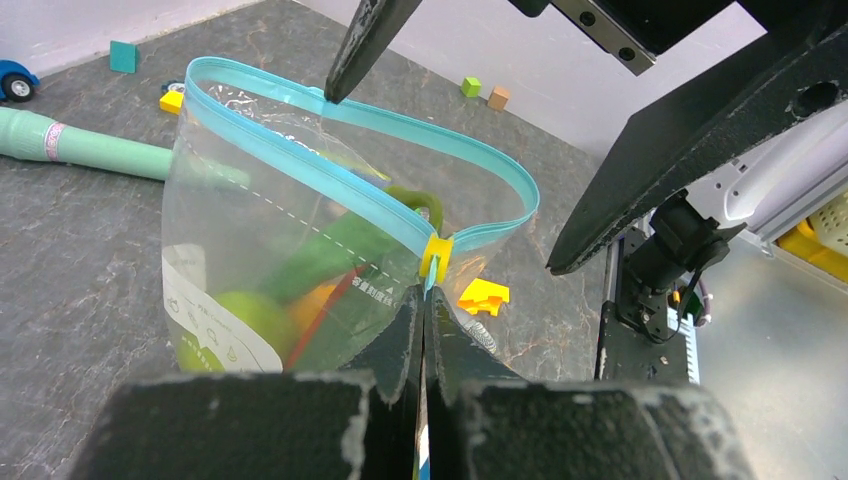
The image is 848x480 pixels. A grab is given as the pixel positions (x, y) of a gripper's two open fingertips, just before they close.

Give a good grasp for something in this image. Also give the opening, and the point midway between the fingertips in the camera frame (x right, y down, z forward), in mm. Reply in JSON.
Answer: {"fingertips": [[100, 59], [150, 61]], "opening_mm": 51, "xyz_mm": [-383, -227, 537]}

